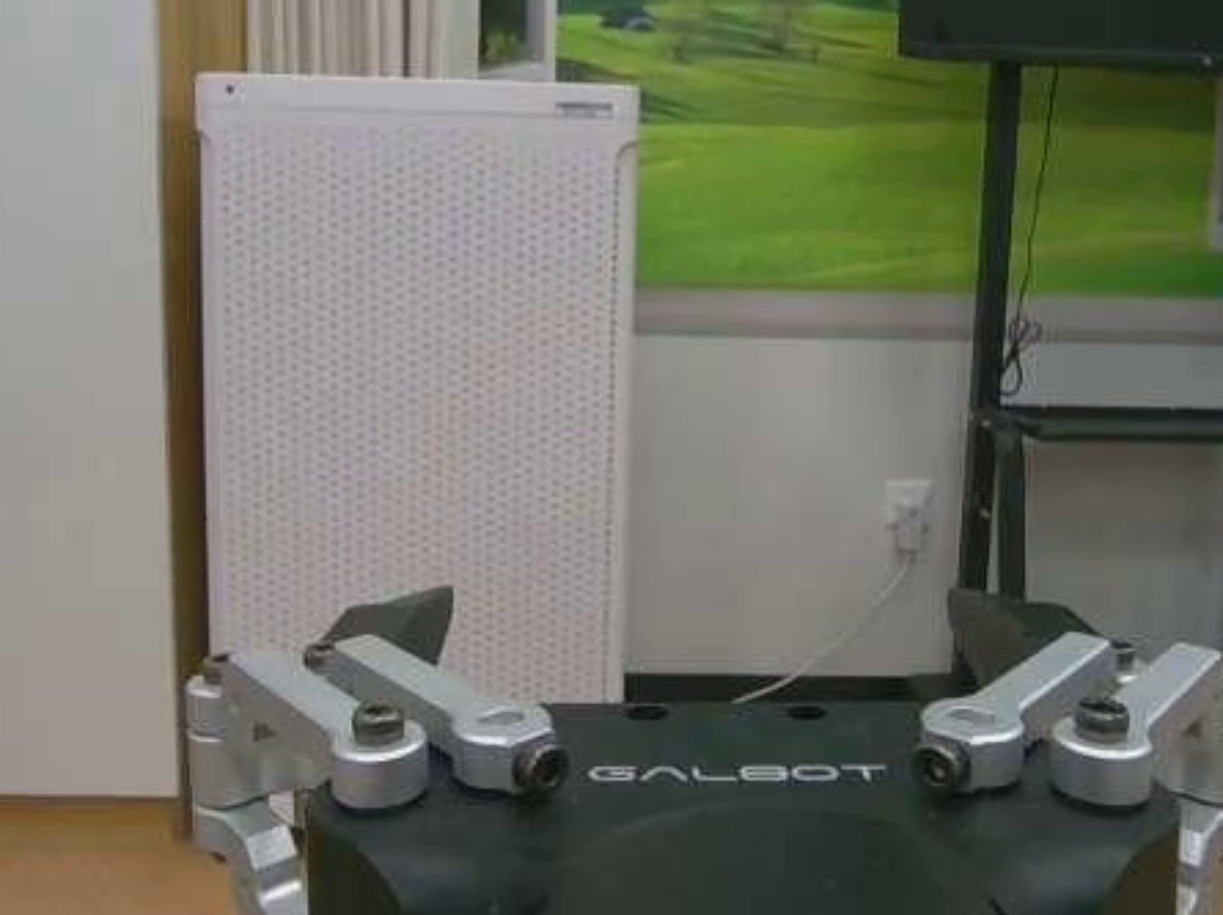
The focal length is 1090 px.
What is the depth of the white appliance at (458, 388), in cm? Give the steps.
True size ≈ 54.8 cm
Edges: (204, 384), (627, 391)
Size in pixels = √((627 − 204)² + (391 − 384)²) = 423 px
Distance from the camera = focal length × true size ÷ size in pixels = 1090 × 54.8 ÷ 423 = 141.2 cm
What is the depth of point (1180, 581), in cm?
201.5
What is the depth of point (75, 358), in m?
1.422
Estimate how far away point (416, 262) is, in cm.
138.6
